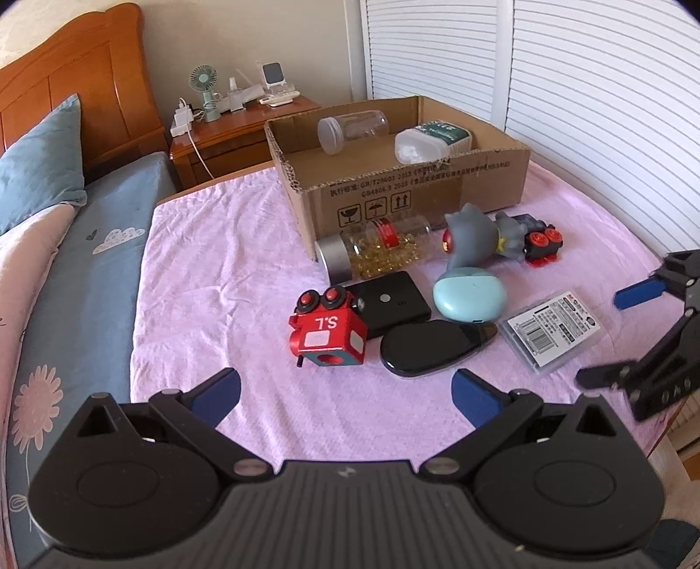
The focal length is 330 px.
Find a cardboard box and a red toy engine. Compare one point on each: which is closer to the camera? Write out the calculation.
Cardboard box: pixel (361, 184), depth ≈ 24.8 cm
Red toy engine: pixel (329, 335), depth ≈ 20.3 cm
Comparison: 20.3 < 24.8
Answer: red toy engine
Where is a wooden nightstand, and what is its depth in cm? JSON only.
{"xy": [232, 143], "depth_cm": 82.3}
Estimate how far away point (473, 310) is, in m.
0.224
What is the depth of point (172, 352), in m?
0.243
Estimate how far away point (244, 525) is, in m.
0.042
